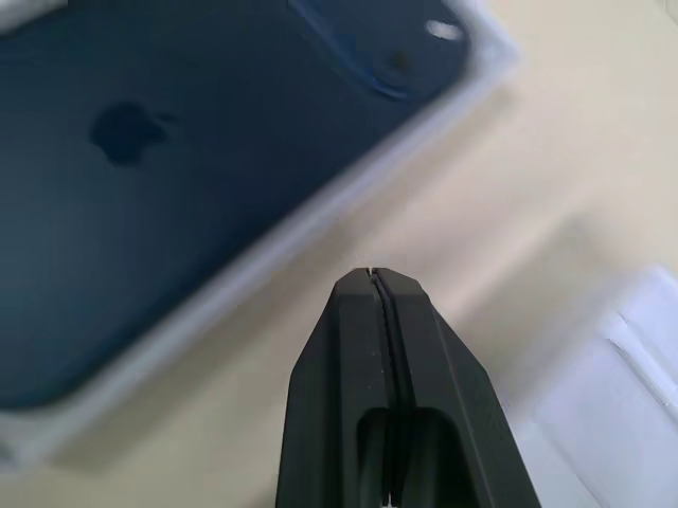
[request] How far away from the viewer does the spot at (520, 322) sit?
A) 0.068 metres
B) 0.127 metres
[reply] B)
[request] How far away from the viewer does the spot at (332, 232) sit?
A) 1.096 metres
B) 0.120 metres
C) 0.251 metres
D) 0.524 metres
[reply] B)
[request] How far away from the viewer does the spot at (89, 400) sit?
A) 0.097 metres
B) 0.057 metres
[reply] A)
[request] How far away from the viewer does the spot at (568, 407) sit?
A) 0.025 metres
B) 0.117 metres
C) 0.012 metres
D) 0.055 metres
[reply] B)
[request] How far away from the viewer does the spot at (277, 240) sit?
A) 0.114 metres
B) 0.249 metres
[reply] A)
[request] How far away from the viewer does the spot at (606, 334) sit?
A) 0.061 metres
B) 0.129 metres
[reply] B)
